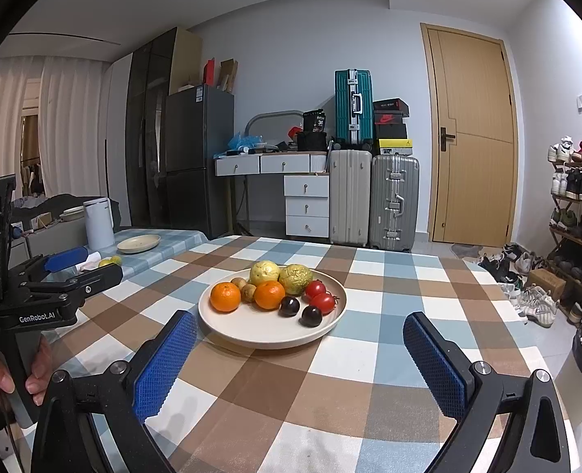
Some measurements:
Q: camera to the empty cream plate at (139,243) distance pls
1) 1.8 meters
2) 0.4 meters
3) 0.9 meters
4) 0.2 meters
A: 3
Q: Okay, the spot at (220,374) versus the spot at (492,208): which one's closer to the camera?
1) the spot at (220,374)
2) the spot at (492,208)
A: 1
Q: Is the spot at (426,196) further away from the camera than the spot at (456,268)?
1) Yes
2) No
A: 1
Q: Using depth, how far is the spot at (492,208) from the empty cream plate at (139,243)?
1) 2.8 meters
2) 2.0 meters
3) 5.5 meters
4) 3.9 meters
A: 1
Q: Range to the spot at (162,76)?
1) 2.0 meters
2) 3.4 meters
A: 1
Q: how far apart the spot at (220,374) and the spot at (456,268)
1) 2.0 meters
2) 1.0 meters
3) 0.5 meters
A: 3
Q: Looking at this photo, what's the depth of the spot at (232,168)?
1) 2.0 meters
2) 3.9 meters
3) 7.8 meters
A: 1
Q: Distance of the spot at (334,40) from camera < 1 meter?
1) No
2) Yes
A: 1
